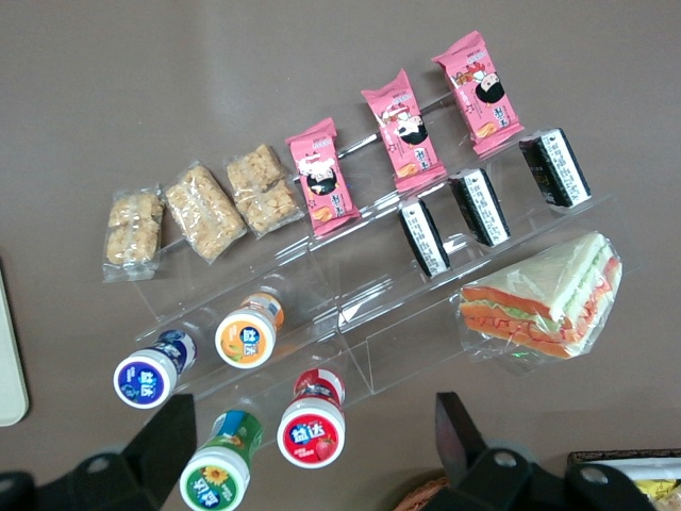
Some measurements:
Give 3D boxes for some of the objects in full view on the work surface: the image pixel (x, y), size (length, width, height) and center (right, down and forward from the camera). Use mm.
- white plastic object: [246, 338]; [57, 54, 171]; [-87, 67, 472] mm

